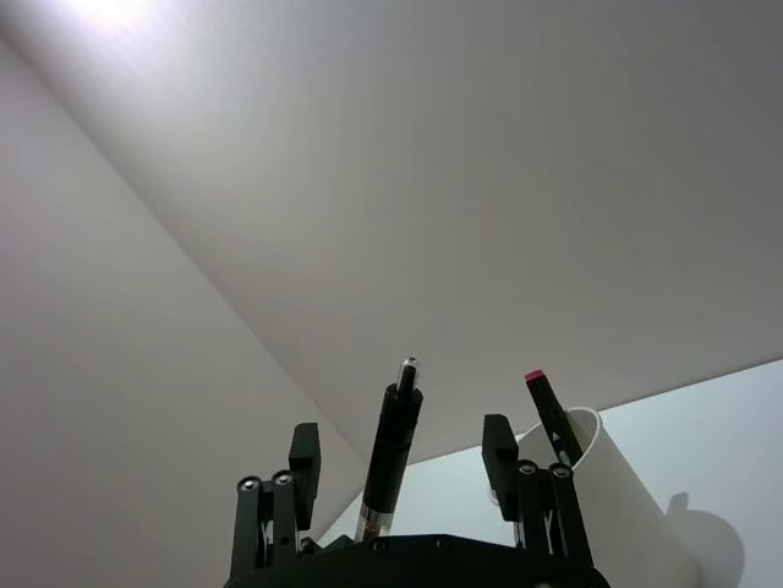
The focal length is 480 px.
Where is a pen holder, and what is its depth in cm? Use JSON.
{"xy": [638, 550], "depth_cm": 27.6}
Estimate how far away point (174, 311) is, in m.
0.861
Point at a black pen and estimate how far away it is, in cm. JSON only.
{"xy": [404, 398], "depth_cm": 15.6}
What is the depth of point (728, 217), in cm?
37.6
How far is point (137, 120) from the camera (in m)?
0.815
